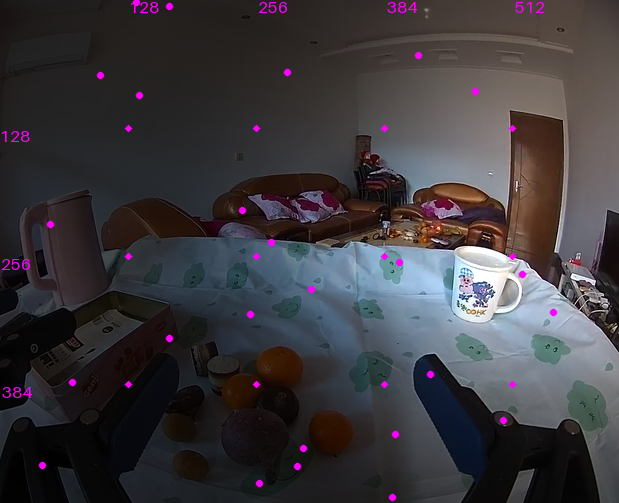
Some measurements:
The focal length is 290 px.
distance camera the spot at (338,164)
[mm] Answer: The spot at (338,164) sits about 4413 mm away.
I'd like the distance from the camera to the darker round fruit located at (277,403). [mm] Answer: Roughly 220 mm from the viewpoint.
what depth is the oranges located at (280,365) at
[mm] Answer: I'd say 259 mm.
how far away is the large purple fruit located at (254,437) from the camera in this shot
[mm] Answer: Roughly 163 mm.
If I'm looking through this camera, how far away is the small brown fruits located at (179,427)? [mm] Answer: Approximately 186 mm.
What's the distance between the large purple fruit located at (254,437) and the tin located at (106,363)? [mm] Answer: I'd say 188 mm.
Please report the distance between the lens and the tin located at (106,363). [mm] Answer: Roughly 226 mm from the viewpoint.
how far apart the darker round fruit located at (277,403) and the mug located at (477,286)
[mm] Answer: 316 mm
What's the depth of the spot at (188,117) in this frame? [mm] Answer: 2451 mm, roughly.
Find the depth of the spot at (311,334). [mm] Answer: The spot at (311,334) sits about 363 mm away.
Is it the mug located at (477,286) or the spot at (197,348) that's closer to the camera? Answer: The nearer one is the spot at (197,348).
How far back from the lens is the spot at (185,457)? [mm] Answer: 156 mm or so.
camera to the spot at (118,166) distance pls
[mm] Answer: The depth is 2020 mm.
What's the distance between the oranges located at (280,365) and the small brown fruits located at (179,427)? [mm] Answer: They're about 114 mm apart.
